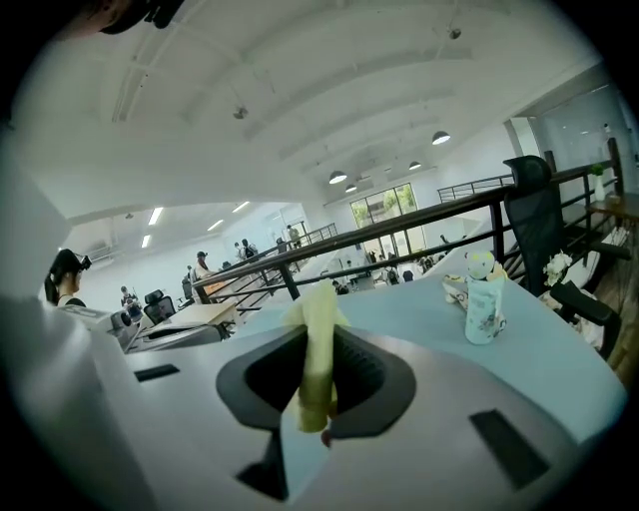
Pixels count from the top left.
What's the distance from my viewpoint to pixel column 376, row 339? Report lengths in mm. 72mm or so.
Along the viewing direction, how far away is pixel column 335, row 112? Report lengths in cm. I'd estimate 280.2cm.
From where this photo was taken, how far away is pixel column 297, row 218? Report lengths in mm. The depth is 5213mm.
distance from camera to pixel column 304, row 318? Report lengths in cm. Approximately 10.1cm.
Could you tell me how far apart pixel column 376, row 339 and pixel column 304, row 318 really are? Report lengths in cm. It comes to 5.2cm.
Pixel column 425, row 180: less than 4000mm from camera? No.
